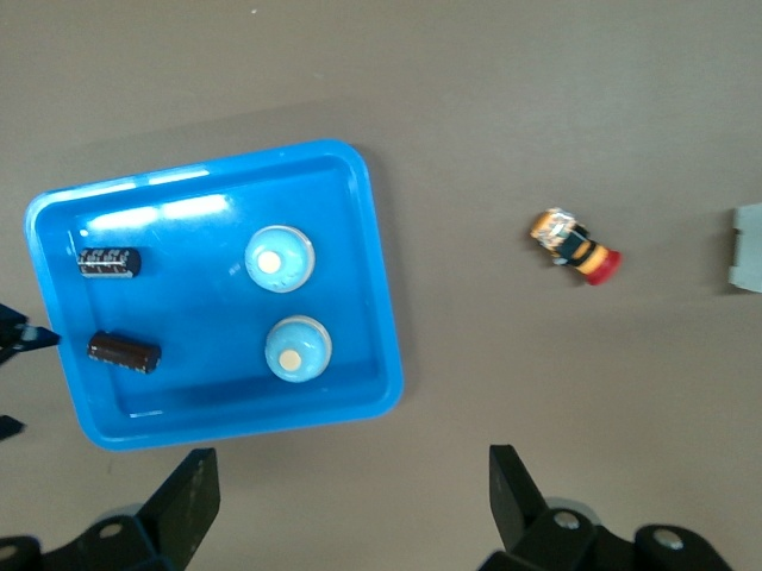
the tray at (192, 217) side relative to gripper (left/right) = left
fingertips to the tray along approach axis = 11.8 inches
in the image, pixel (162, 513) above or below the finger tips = below
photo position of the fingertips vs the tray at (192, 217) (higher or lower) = lower
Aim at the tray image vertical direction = up
